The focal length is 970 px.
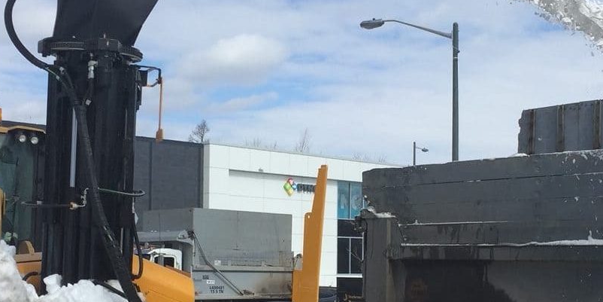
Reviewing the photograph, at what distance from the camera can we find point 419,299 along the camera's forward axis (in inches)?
331

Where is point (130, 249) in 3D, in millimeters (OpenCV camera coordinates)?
(-832, 482, 4777)

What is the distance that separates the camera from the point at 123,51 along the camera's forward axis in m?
4.76

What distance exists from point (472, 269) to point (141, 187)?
92.9ft

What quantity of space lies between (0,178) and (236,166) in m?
32.0

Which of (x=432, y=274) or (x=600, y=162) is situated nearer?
(x=600, y=162)

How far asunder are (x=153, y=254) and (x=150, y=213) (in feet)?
56.4

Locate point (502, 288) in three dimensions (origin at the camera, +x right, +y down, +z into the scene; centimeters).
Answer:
(159, 108, 755)

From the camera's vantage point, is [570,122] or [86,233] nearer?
[86,233]

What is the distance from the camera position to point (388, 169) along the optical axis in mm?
9019

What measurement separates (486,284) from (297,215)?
32.0 metres

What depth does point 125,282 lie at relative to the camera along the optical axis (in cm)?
456

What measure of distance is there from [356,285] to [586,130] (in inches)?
551

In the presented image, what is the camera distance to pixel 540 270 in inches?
286

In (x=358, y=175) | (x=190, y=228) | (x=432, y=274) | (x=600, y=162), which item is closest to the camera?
(x=600, y=162)

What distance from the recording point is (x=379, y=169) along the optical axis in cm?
925

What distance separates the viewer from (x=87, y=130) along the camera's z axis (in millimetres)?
4663

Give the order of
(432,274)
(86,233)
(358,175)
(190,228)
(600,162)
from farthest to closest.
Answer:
(358,175), (190,228), (432,274), (600,162), (86,233)

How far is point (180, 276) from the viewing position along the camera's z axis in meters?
5.25

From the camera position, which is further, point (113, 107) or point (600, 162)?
point (600, 162)

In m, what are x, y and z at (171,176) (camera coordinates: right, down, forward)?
(-5.00, 0.99, 37.60)

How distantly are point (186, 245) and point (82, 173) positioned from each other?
44.5 ft

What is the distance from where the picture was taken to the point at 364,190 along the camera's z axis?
30.0 feet
